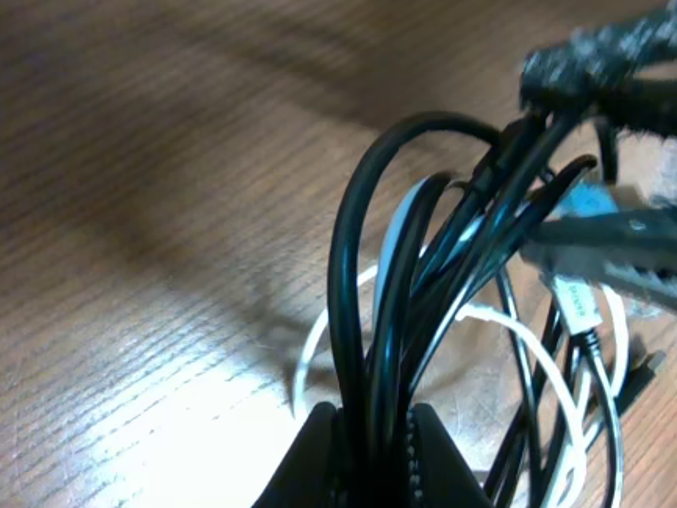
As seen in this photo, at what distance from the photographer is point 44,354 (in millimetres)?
153

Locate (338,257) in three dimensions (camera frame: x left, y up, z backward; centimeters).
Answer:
(0.0, -0.1, -9.6)

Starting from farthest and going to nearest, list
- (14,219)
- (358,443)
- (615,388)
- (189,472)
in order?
(615,388) → (189,472) → (14,219) → (358,443)

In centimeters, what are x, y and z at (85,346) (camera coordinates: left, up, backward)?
(7.5, -2.7, -15.7)

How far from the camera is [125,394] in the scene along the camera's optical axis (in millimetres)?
161

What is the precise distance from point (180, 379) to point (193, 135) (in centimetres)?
7.8

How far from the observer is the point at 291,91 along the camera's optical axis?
0.568ft

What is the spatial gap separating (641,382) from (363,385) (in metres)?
0.21

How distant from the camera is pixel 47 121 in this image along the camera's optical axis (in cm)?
15.0

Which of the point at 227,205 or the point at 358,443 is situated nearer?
the point at 358,443

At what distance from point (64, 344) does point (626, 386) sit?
0.24m

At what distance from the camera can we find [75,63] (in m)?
0.15

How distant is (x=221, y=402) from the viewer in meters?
0.17

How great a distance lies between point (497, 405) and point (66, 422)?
159 mm

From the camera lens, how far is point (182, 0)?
6.27 inches

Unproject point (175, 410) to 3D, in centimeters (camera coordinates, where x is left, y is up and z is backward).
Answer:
(5.2, -5.0, -16.7)

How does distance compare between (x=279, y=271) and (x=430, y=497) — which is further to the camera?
(x=279, y=271)

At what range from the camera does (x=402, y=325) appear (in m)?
0.09

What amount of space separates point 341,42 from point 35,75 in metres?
0.09

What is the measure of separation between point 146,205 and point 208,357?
52 mm

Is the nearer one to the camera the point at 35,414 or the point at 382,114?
the point at 35,414

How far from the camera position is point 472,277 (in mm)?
100

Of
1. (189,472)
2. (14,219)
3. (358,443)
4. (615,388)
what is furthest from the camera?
(615,388)
